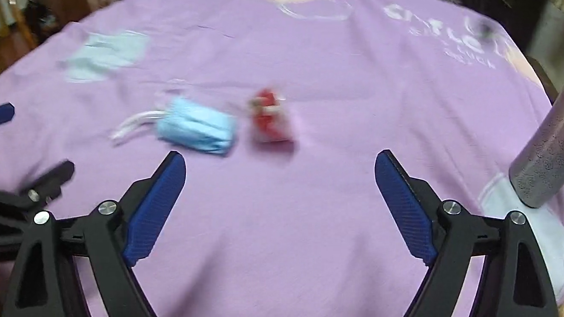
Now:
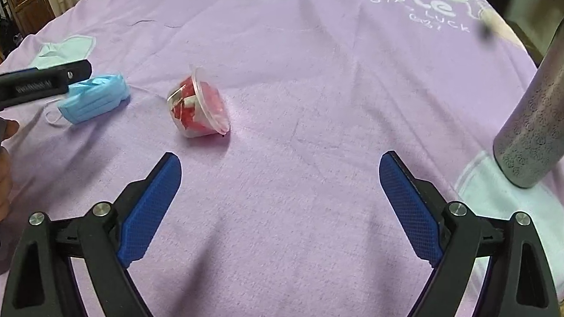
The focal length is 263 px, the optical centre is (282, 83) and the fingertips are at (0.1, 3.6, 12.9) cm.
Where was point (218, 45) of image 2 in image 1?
[278, 60]
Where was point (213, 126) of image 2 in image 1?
[289, 133]
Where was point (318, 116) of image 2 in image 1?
[371, 133]
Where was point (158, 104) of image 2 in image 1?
[227, 108]
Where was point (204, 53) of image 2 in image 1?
[265, 65]
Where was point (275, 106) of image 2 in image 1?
[336, 121]
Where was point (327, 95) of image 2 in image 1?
[378, 115]
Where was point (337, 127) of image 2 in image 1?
[386, 143]
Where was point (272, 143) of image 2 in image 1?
[335, 153]
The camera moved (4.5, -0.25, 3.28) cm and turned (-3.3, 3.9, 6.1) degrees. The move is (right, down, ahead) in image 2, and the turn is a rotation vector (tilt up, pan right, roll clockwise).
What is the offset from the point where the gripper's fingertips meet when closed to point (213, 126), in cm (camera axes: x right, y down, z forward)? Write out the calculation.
Same point in image 1: (289, 133)
Lens distortion: small
Without the rotation = (289, 133) rotated by (3.3, -3.9, -6.1) degrees = (276, 117)
Disparity in x = 276 - 213 = 63 px
Pixels from centre = 276 - 282 = -6 px
Depth = (focal length × move right - pixels from centre × move ahead) / disparity = (263 × 4.5 - (-6) × 3.28) / 63 = (1183.5 - (-19.68)) / 63 = 1203.18 / 63 = 19.1 cm
Right of the camera = (x - centre x) × depth / focal length = (213 - 282) × 19.1 / 263 = -5.0 cm
Down from the camera = (y - centre y) × depth / focal length = (126 - 83) × 19.1 / 263 = 3.1 cm
Offset = (right, down, depth) - fingertips = (-5.0, 3.1, 19.1) - (0.1, 3.6, 12.9) = (-5.1, -0.5, 6.2) cm
Would the fingertips close on that exact spot? no
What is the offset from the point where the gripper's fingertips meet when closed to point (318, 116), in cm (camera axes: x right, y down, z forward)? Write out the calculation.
Same point in image 1: (371, 133)
Lens distortion: too large to triangulate
Depth by eye ≈ 22.4 cm
Right of the camera = (x - centre x) × depth / focal length = (318 - 282) × 22.4 / 263 = 3.1 cm
Down from the camera = (y - centre y) × depth / focal length = (116 - 83) × 22.4 / 263 = 2.8 cm
Offset = (right, down, depth) - fingertips = (3.1, 2.8, 22.4) - (0.1, 3.6, 12.9) = (3.0, -0.8, 9.5) cm
Would the fingertips close on that exact spot? no
